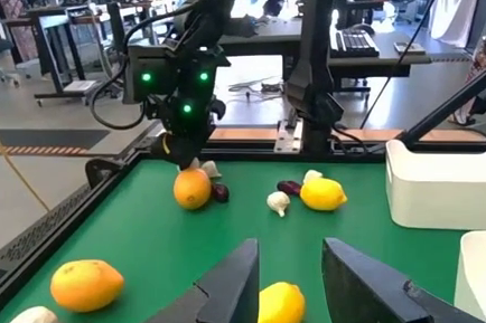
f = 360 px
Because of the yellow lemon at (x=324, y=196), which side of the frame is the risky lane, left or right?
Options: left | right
right
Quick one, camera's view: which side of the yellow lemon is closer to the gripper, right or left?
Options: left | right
left
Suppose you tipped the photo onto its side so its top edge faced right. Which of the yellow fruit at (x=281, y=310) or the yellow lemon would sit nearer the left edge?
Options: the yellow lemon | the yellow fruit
the yellow fruit
